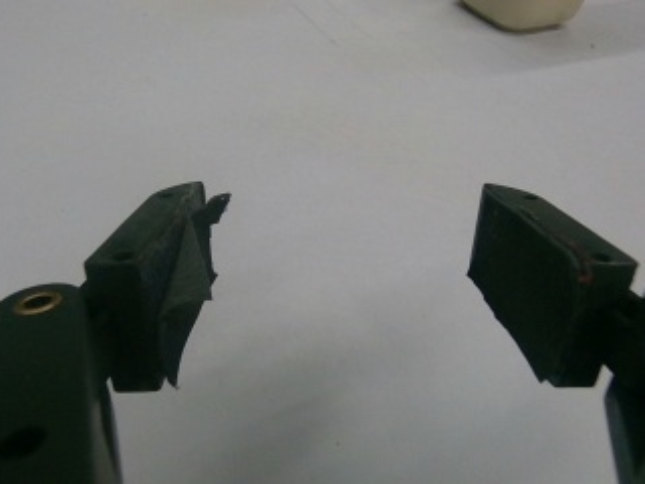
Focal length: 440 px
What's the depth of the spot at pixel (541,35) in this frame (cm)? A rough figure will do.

Somewhere near 35 cm.

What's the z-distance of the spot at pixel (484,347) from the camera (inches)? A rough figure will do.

6 in, roughly.

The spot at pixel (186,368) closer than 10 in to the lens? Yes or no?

yes

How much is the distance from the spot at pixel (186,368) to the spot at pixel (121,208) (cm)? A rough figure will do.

Approximately 8 cm.

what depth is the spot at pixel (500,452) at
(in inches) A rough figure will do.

It's about 5 in away.

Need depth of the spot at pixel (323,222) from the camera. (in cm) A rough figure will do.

It's roughly 18 cm from the lens.

